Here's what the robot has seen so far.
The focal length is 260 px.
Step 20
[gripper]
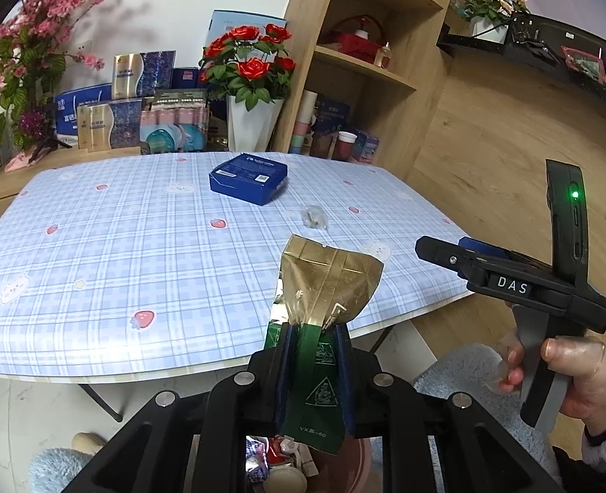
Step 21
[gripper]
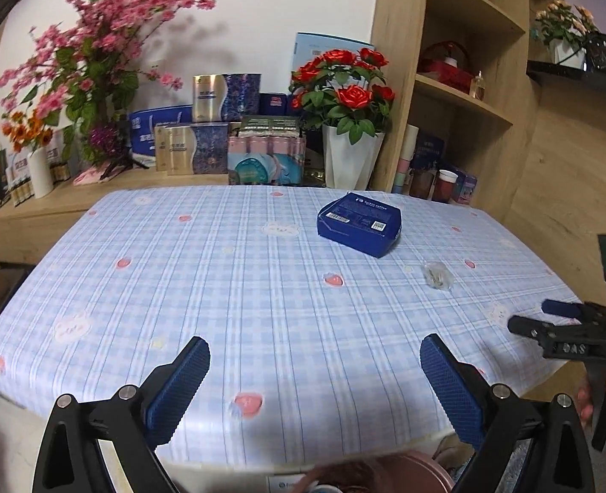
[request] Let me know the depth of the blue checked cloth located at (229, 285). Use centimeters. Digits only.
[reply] 32.9
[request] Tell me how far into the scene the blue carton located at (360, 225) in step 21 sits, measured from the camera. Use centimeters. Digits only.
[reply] 42.9
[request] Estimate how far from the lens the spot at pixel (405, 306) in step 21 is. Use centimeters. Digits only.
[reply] 32.8
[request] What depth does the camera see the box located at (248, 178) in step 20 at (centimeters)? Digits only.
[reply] 48.9
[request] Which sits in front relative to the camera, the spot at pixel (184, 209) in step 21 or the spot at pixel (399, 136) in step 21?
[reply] spot at pixel (184, 209) in step 21
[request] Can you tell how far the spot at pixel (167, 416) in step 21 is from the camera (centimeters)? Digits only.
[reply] 6.5
